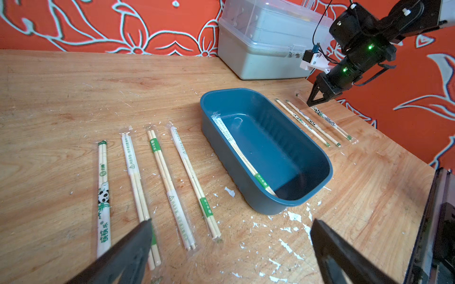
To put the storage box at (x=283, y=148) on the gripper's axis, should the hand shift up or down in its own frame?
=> Down.
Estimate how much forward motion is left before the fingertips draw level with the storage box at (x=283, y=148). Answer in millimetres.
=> Around 230 millimetres.
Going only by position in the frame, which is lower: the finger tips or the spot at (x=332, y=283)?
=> The spot at (x=332, y=283).
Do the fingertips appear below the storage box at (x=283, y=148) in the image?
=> Yes.
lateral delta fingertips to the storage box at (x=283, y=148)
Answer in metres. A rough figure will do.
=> Right 0.11 metres.
